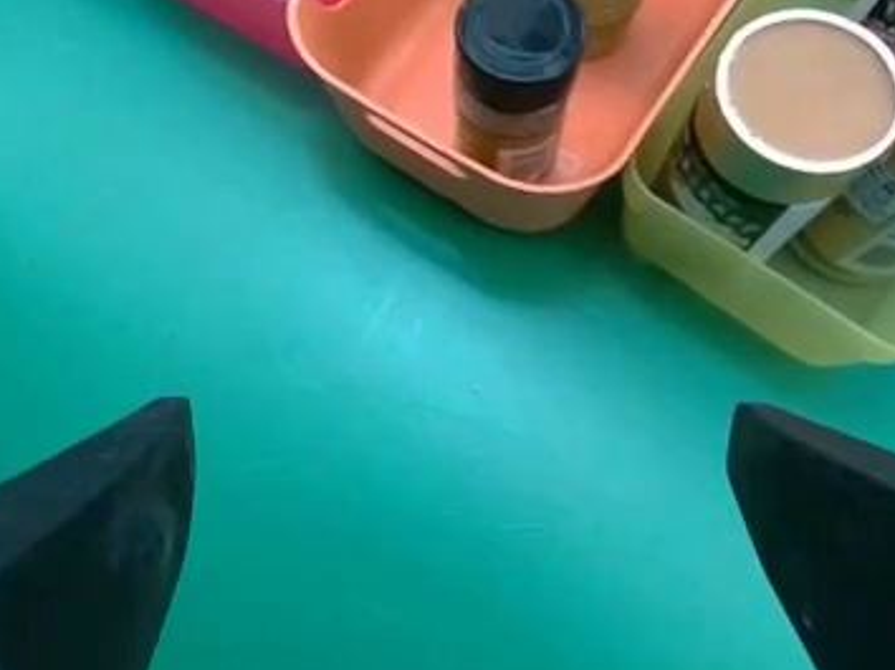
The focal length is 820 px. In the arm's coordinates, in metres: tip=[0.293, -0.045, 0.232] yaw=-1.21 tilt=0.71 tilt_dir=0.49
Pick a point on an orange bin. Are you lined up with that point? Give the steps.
Orange bin: pixel (628, 67)
Spot straight below the gripper: (485, 532)
Offset right in the image ≈ 0.074 m
Offset up in the image ≈ 0.206 m
Image right, in the arm's axes = (cos(yaw), sin(yaw)) = (cos(-1.21), sin(-1.21)) = (0.353, -0.936)
Image up, in the arm's axes = (-sin(yaw), cos(yaw)) = (0.936, 0.353)
Move = offset right · image right + offset up · image up = 0.074 · (0.353, -0.936) + 0.206 · (0.936, 0.353) = (0.219, 0.003) m
Target = tip + move = (0.293, -0.045) + (0.219, 0.003) = (0.512, -0.042) m
Distance to move = √(0.219² + 0.003²) = 0.219 m
Lined up (within 0.02 m)? 0.219 ≥ 0.02, so no
